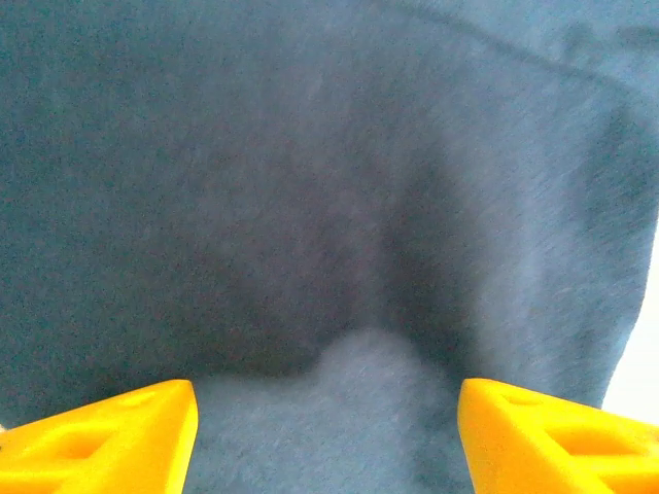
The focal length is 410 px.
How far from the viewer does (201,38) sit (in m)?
0.08

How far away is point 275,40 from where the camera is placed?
84 millimetres

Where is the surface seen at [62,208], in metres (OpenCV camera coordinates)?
(-0.049, -0.008, 0.076)

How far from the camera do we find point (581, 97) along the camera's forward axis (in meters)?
0.12

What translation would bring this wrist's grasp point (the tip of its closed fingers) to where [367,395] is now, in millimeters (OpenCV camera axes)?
(11, 6, 21)

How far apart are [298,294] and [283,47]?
56mm

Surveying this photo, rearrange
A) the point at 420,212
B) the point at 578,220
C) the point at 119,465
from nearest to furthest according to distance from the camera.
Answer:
the point at 119,465 < the point at 420,212 < the point at 578,220

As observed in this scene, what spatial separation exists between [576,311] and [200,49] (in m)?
0.13

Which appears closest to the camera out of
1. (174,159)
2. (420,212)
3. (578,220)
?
(174,159)

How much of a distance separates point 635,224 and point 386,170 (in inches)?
3.47

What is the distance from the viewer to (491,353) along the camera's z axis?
117 millimetres

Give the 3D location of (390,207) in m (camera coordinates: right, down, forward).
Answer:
(0.018, -0.011, 0.106)

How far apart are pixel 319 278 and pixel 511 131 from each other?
0.220 feet

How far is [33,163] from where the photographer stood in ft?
0.24

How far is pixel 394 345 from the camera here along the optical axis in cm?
11.3

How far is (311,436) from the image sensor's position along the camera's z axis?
0.11m

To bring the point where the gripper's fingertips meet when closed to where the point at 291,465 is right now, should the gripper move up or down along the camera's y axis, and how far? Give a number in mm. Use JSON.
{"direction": "down", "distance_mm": 24}

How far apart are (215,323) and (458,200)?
70mm

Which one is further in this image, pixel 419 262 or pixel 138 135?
pixel 419 262

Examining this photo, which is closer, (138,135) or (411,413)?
(138,135)

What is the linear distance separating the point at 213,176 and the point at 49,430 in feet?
0.18

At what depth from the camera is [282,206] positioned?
97 mm

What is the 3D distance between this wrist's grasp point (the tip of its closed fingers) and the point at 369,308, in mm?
27

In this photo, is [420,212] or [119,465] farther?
[420,212]

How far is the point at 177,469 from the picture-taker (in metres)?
0.08

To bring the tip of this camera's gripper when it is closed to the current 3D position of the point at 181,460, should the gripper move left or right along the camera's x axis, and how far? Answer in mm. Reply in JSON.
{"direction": "left", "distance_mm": 31}

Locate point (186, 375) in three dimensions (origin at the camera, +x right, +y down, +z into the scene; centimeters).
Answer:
(-3.3, 3.1, 9.7)
